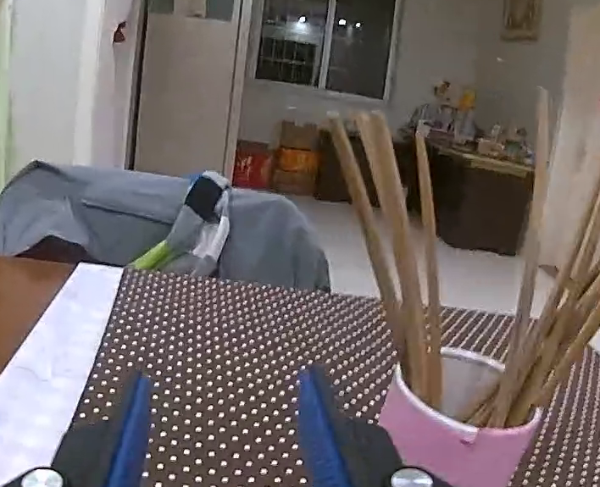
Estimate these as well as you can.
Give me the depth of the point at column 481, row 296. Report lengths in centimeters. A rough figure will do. ~274 cm
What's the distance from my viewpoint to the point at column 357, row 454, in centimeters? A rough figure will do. ~9 cm
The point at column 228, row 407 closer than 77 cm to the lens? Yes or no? Yes
